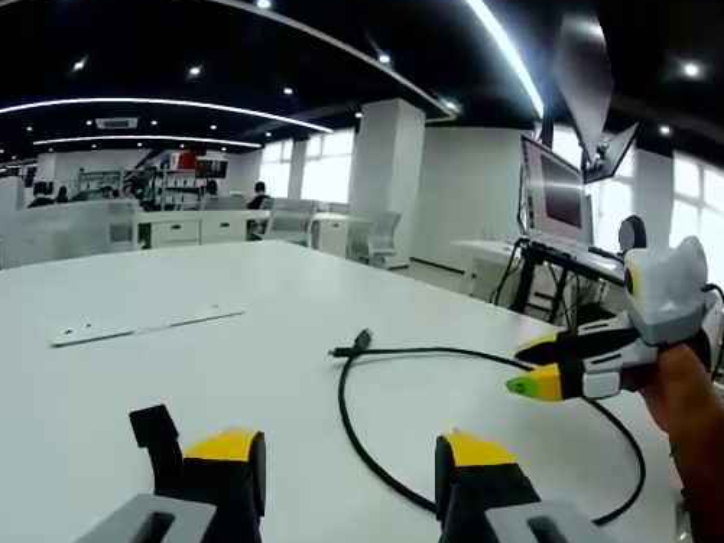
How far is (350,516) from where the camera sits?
5.25 inches

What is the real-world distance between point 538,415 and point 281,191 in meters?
6.122

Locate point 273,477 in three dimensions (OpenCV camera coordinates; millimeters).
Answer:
(-54, 129, 155)

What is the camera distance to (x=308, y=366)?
0.299 m

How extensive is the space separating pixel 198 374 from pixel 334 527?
193mm

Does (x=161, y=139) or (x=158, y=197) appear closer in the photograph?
(x=158, y=197)

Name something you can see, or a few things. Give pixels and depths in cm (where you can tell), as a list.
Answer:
- black charging cable (346,418)
- thin white strip (146,325): 31.8 cm
- white desk (5,410)
- stand (528,280): 71.4 cm
- short black Velcro strap (153,429): 16.4 cm

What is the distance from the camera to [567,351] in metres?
0.229

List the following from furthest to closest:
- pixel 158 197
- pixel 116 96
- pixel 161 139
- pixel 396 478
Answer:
pixel 161 139
pixel 158 197
pixel 116 96
pixel 396 478

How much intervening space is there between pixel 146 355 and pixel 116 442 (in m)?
0.133

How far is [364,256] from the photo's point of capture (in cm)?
345.2

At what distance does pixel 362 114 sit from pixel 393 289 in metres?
4.515

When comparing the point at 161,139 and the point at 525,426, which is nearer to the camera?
the point at 525,426

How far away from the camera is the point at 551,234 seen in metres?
0.586

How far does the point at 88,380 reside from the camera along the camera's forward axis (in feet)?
0.610

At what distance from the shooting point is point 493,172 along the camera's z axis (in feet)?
14.316

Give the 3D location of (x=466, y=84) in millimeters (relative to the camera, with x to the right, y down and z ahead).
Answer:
(1382, -2450, 3285)

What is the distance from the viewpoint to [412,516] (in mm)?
136
